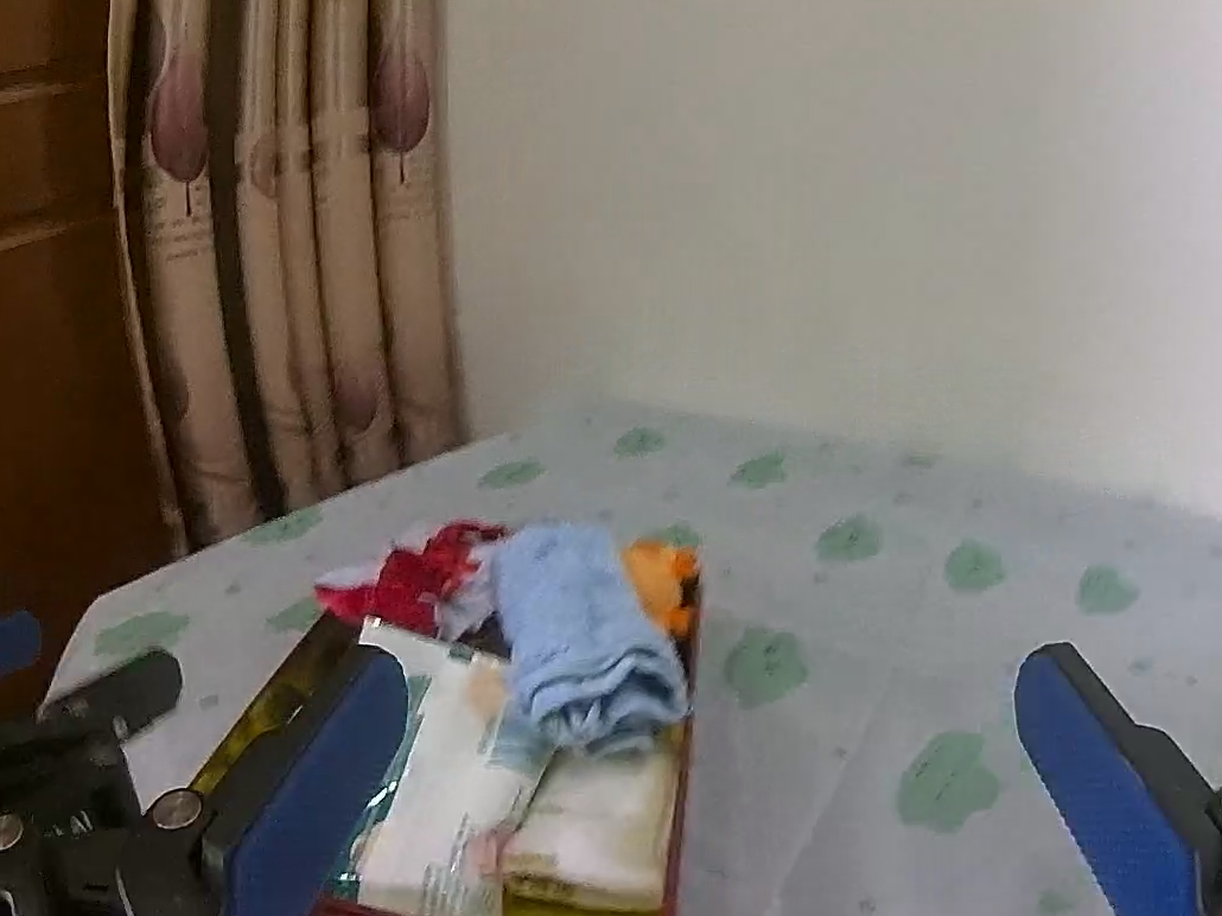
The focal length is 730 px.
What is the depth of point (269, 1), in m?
0.596
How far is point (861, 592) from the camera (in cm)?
45.4
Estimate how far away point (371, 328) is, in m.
0.835
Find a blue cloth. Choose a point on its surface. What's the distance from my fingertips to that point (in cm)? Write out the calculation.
Where the fingertips would meet: pixel (719, 642), depth ≈ 12.9 cm
Blue cloth: pixel (594, 673), depth ≈ 25.6 cm
Forward = object depth − fingertip depth = 25.6 − 12.9 = 12.7 cm
Right of the fingertips ≈ -4.4 cm
Down from the fingertips ≈ 4.8 cm
Straight-line distance = √(forward² + right² + down²) = √(12.7² + (-4.4)² + 4.8²) = 14.3 cm
